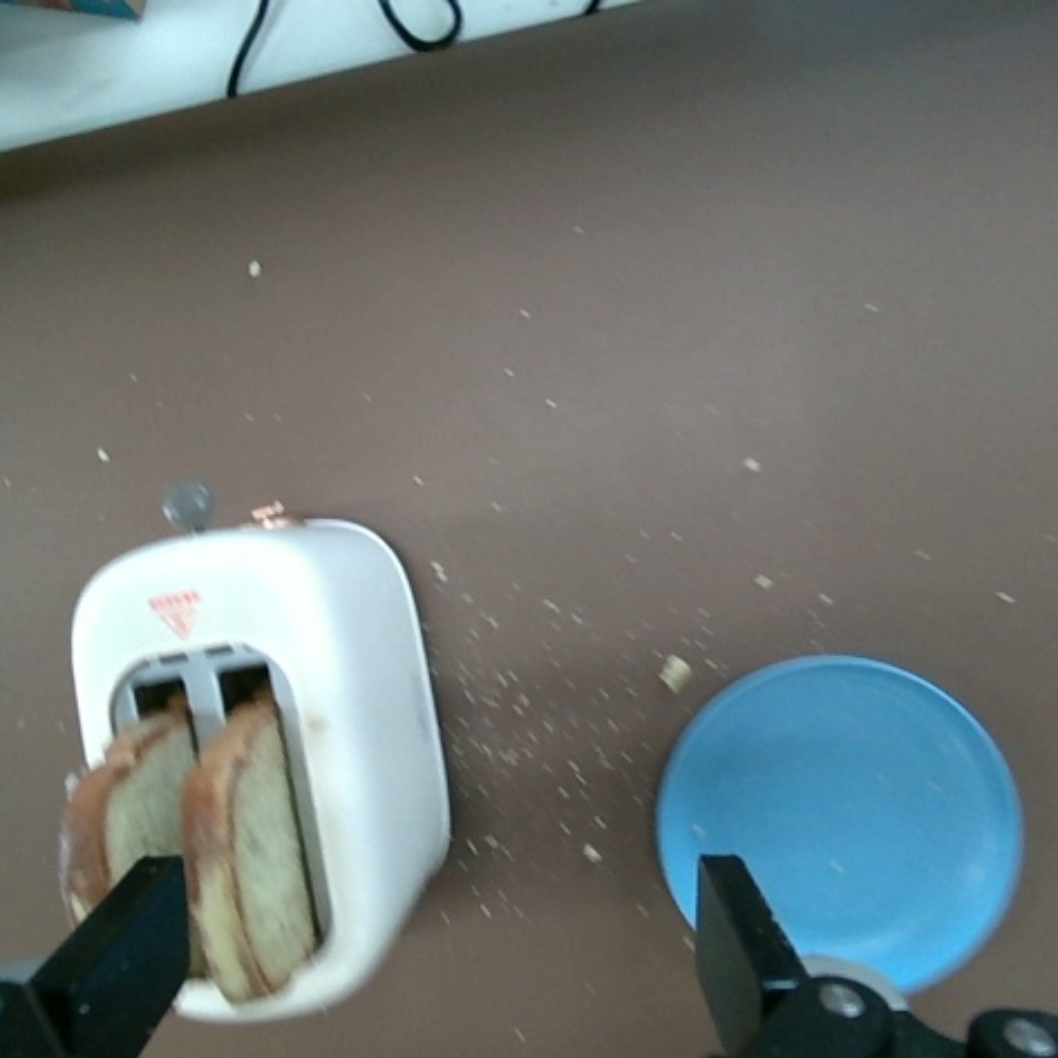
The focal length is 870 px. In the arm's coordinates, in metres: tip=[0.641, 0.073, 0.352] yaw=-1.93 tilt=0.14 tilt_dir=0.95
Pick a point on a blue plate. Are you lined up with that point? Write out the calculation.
Blue plate: at (862, 795)
Going straight down, the gripper lands at: (567, 617)
Gap right in the picture ≈ 0.170 m
Gap up in the picture ≈ -0.103 m
Picture right, in the arm's axes = (cos(yaw), sin(yaw)) = (cos(-1.93), sin(-1.93)) = (-0.352, -0.936)
Picture up, in the arm's axes = (-sin(yaw), cos(yaw)) = (0.936, -0.352)
Move = gap right × picture right + gap up × picture up = 0.170 × (-0.352, -0.936) + (-0.103) × (0.936, -0.352) = (-0.156, -0.123) m
New position = tip + move = (0.641, 0.073) + (-0.156, -0.123) = (0.485, -0.050) m
Length of the move = √((-0.156)² + (-0.123)²) = 0.199 m
Lined up (within 0.02 m)? 0.199 ≥ 0.02, so no
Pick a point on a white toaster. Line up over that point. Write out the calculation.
White toaster: at (280, 602)
Going straight down, the gripper lands at: (567, 617)
Gap right in the picture ≈ -0.116 m
Gap up in the picture ≈ 0.029 m
Picture right, in the arm's axes = (cos(yaw), sin(yaw)) = (cos(-1.93), sin(-1.93)) = (-0.352, -0.936)
Picture up, in the arm's axes = (-sin(yaw), cos(yaw)) = (0.936, -0.352)
Move = gap right × picture right + gap up × picture up = -0.116 × (-0.352, -0.936) + 0.029 × (0.936, -0.352) = (0.068, 0.098) m
New position = tip + move = (0.641, 0.073) + (0.068, 0.098) = (0.709, 0.171) m
Length of the move = √(0.068² + 0.098²) = 0.119 m
Lined up before moving (within 0.02 m)? 0.119 ≥ 0.02, so no
